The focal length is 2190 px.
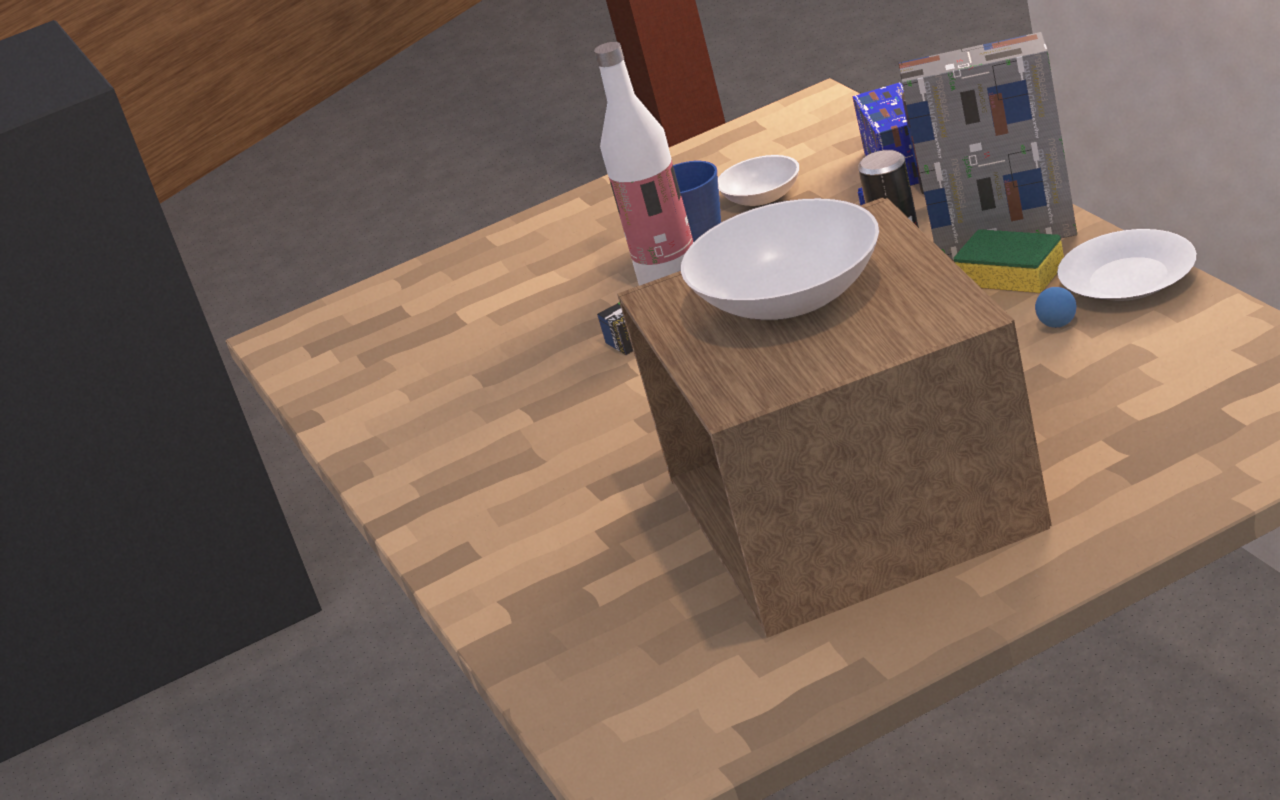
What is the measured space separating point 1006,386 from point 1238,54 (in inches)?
37.93

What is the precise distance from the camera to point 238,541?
354.5cm

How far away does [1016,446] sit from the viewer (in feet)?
6.428

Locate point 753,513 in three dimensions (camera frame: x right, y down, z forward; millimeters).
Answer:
(99, 99, 1913)

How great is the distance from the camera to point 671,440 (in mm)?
2208

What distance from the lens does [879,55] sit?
5.061 metres

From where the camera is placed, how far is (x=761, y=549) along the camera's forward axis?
193.2 cm

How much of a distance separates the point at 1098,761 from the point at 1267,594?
1.322 ft

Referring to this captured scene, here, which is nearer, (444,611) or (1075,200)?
(444,611)

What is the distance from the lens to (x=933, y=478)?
1.950m

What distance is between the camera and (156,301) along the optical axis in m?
3.330

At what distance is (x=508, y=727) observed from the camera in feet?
6.495

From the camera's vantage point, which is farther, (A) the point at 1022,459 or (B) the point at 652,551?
(B) the point at 652,551

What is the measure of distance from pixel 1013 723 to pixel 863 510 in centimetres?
116.1

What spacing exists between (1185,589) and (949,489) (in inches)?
51.90

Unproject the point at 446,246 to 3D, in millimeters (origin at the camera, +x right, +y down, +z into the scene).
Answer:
(-251, -199, 2846)

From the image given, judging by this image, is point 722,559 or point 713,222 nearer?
point 722,559
